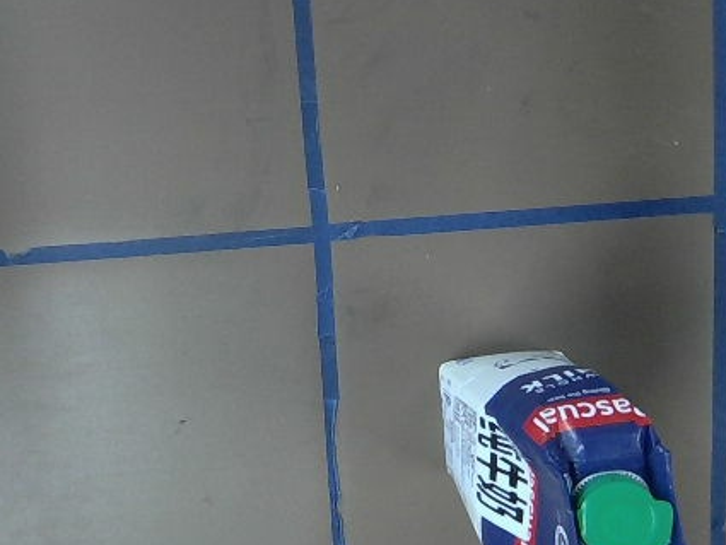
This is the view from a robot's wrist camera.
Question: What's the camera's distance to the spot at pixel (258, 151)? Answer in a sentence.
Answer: Looking through the camera, the spot at pixel (258, 151) is about 46.9 centimetres away.

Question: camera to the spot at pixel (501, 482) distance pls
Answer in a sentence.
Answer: Along the camera's viewing axis, the spot at pixel (501, 482) is 36.9 centimetres out.

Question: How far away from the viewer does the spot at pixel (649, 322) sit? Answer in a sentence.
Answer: The distance from the camera to the spot at pixel (649, 322) is 48.9 centimetres.

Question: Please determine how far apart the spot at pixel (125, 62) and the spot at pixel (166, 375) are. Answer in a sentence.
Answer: The distance separating the spot at pixel (125, 62) and the spot at pixel (166, 375) is roughly 18.6 centimetres.

